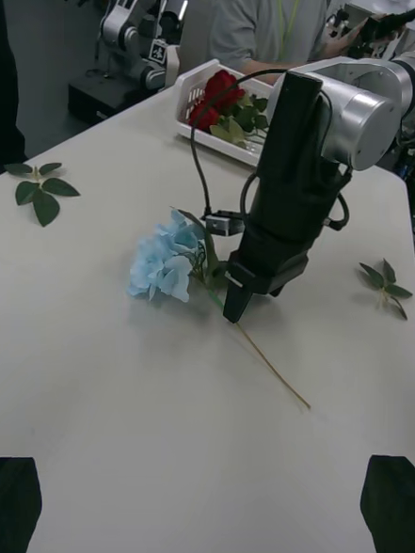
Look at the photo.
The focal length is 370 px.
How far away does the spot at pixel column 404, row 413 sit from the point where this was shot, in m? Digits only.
0.472

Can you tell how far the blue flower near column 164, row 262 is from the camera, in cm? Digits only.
43.9

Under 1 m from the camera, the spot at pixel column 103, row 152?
yep

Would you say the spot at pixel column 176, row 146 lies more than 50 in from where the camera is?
nope

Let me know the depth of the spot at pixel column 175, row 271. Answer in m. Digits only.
0.434

